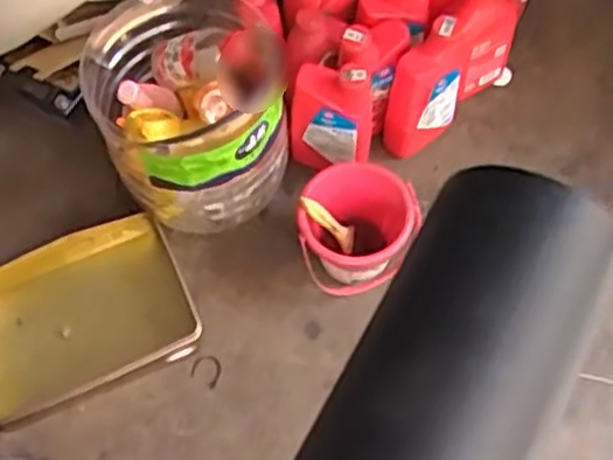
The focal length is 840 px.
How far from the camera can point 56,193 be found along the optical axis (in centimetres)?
131.0

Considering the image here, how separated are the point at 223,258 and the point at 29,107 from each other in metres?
0.388

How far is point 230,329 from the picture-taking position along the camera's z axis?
1294 mm

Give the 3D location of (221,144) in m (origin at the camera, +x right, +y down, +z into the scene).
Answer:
(-0.106, -0.107, 1.036)

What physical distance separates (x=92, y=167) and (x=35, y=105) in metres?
0.139

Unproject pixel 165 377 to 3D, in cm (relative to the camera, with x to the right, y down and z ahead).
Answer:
(-19.8, 20.7, 117.2)

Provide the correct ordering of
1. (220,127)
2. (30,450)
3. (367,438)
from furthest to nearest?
(30,450) > (220,127) > (367,438)

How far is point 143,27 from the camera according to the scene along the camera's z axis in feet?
3.880

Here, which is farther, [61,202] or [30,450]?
[61,202]

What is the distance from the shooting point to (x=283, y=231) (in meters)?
1.292

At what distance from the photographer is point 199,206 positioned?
1.162m

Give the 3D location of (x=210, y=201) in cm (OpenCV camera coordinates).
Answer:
(-13.2, -4.0, 115.2)

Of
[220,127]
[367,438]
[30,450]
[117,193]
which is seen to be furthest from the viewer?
[117,193]

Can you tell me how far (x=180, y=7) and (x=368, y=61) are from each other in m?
0.271

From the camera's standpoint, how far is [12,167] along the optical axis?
1.326m

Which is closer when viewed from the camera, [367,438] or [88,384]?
[367,438]

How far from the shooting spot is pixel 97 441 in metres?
1.152

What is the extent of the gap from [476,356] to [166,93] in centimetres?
115.9

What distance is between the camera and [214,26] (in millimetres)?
1144

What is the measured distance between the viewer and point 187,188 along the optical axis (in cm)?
110.9

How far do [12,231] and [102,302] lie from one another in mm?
210

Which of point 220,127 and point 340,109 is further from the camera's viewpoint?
point 340,109

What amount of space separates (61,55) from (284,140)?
1.173ft
